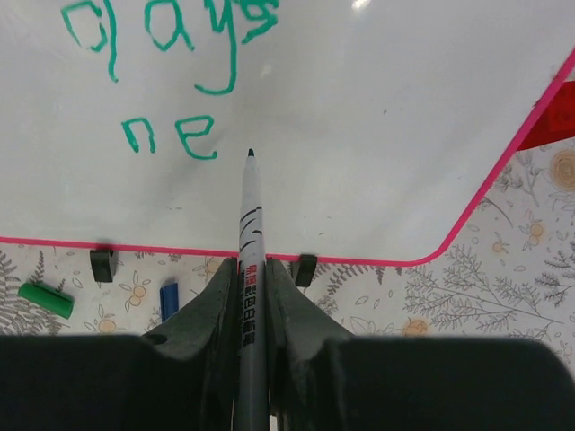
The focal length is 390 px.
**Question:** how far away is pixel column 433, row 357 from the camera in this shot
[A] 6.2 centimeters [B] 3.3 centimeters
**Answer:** B

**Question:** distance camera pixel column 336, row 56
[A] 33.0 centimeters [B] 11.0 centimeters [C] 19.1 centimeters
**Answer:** C

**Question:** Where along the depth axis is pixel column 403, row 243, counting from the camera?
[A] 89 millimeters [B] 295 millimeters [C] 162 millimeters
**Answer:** B

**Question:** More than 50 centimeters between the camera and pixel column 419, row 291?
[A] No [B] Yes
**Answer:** A

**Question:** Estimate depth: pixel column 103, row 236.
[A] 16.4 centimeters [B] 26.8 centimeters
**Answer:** B

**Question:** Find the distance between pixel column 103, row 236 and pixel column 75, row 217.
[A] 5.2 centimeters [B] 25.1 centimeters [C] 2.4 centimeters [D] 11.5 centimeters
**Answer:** C

